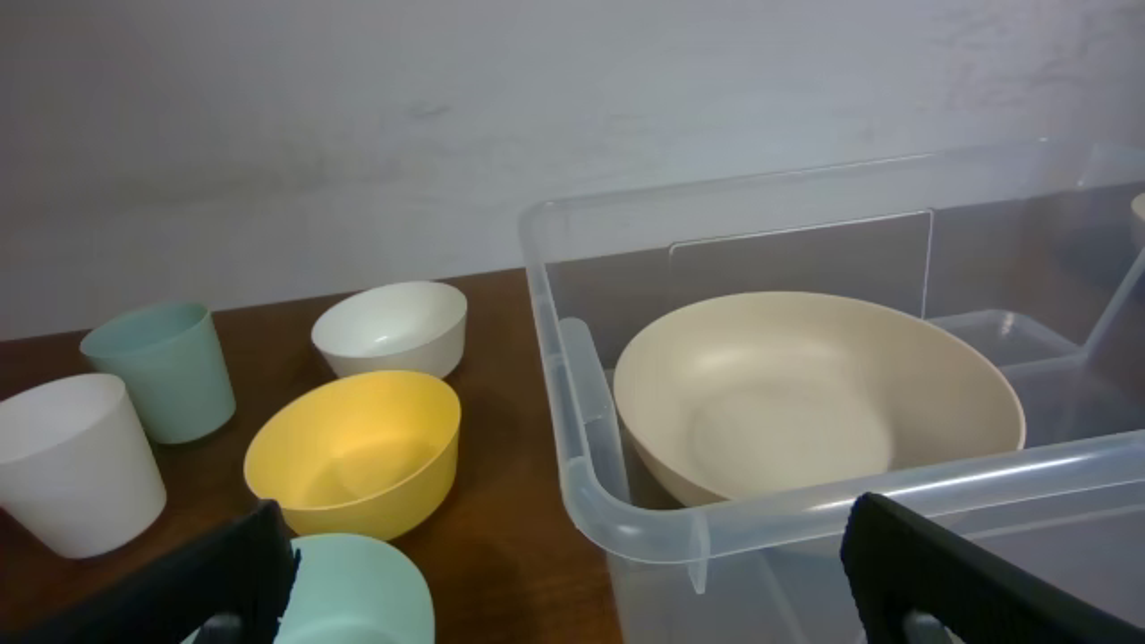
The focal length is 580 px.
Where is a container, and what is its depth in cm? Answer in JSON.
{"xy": [975, 238], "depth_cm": 42.0}
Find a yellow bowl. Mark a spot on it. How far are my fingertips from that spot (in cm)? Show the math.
Where the fingertips would meet: pixel (569, 529), depth ≈ 9.5 cm
Yellow bowl: pixel (351, 455), depth ≈ 37.3 cm
Ahead = object depth − fingertip depth = 37.3 − 9.5 = 27.8 cm
Right of the fingertips ≈ -14.3 cm
Down from the fingertips ≈ 5.1 cm
Distance = √(ahead² + right² + down²) = √(27.8² + (-14.3)² + 5.1²) = 31.7 cm
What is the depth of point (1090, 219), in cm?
37.9
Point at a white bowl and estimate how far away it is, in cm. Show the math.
Pixel: (396, 328)
Edges: (313, 329), (464, 329)
Span in the image = 464 − 313 = 151 px
Physical span ≈ 12.0 cm
Distance from the camera = focal length × physical span ÷ span in the image = 580 × 12.0 ÷ 151 = 46.1 cm
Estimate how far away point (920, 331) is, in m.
0.337
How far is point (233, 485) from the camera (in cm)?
37.1
